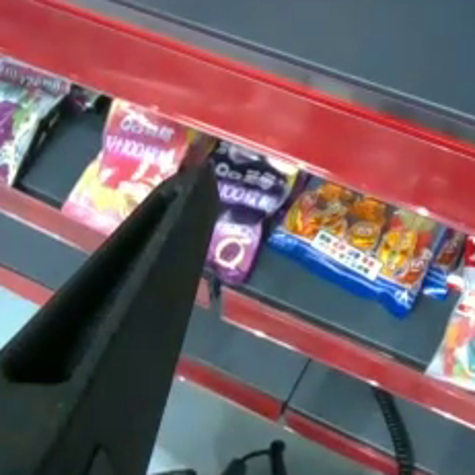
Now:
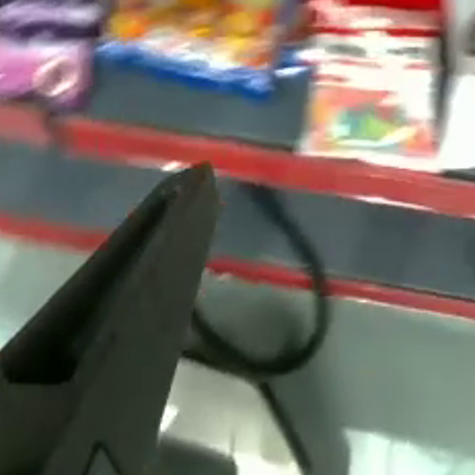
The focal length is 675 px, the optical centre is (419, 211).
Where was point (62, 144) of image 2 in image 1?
[218, 309]
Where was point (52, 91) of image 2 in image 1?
[225, 263]
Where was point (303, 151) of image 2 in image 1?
[434, 373]
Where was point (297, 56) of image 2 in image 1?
[444, 282]
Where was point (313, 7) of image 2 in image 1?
[470, 240]
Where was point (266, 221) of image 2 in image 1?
[371, 399]
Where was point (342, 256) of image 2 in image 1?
[435, 453]
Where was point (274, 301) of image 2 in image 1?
out of view
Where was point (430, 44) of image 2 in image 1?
out of view
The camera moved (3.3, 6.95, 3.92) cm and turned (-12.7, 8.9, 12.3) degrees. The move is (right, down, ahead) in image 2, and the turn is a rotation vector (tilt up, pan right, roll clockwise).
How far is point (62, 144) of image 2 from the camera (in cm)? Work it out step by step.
Match in image 1: (218, 309)
Lens distortion: small
Without the rotation = (218, 309) rotated by (12.7, -8.9, -12.3) degrees = (113, 215)
Parallax in y = 215 − 144 = 71 px
Pixels from centre = 215 − 211 = 4 px
Depth = (focal length × move down − pixels from centre × move ahead) / parallax = (675 × 6.95 − 4 × 3.92) / 71 = (4691.25 − 15.68) / 71 = 4675.57 / 71 = 65.9 cm
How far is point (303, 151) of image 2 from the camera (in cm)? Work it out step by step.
Match in image 1: (434, 373)
Lens distortion: small
Without the rotation = (434, 373) rotated by (12.7, -8.9, -12.3) degrees = (348, 226)
Parallax in y = 226 − 151 = 75 px
Pixels from centre = 226 − 211 = 15 px
Depth = (focal length × move down − pixels from centre × move ahead) / parallax = (675 × 6.95 − 15 × 3.92) / 75 = (4691.25 − 58.8) / 75 = 4632.45 / 75 = 61.8 cm
